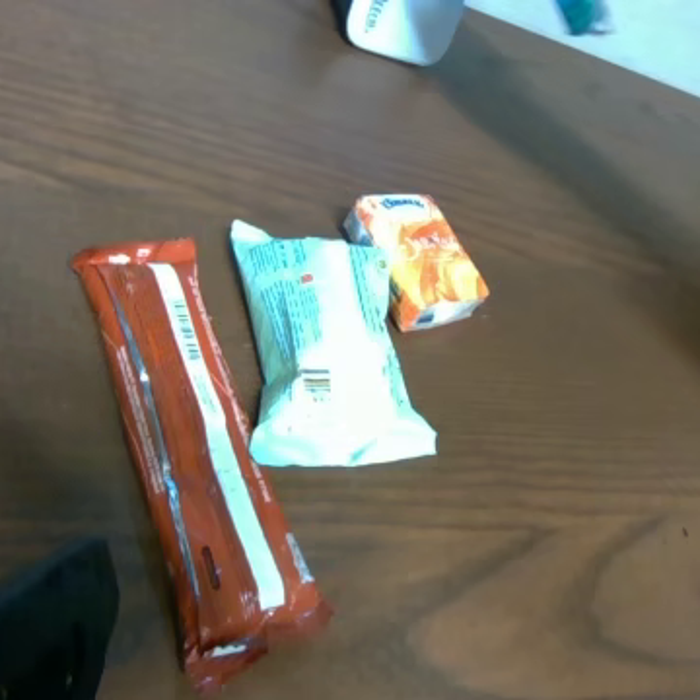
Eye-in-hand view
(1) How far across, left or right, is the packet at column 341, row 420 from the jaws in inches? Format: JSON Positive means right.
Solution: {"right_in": -1.1}
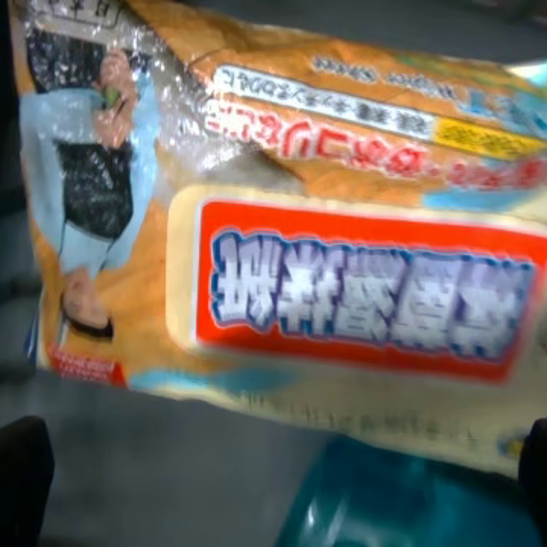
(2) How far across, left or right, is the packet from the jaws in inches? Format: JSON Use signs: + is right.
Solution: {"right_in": 1.2}
